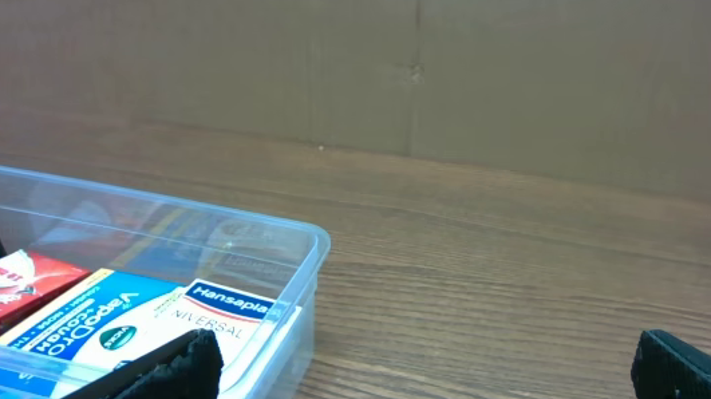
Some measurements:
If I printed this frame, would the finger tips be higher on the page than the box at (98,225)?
no
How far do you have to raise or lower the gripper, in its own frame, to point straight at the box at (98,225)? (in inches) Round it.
3 in down
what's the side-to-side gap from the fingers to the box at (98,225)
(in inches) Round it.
9 in to the left
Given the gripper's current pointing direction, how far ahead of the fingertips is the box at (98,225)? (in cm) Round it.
approx. 20 cm
